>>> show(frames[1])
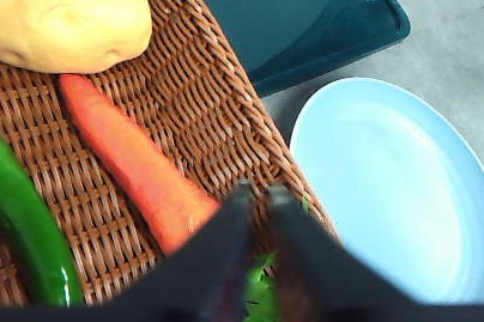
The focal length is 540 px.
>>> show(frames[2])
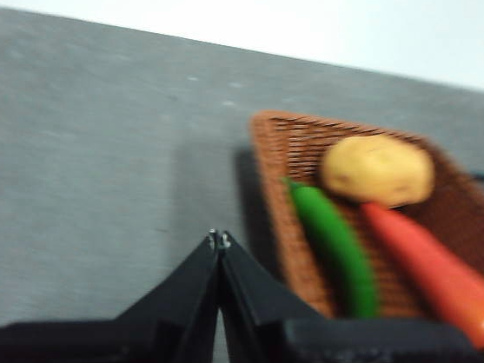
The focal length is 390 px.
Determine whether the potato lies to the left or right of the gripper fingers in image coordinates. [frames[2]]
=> Right
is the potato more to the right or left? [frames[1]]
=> Left
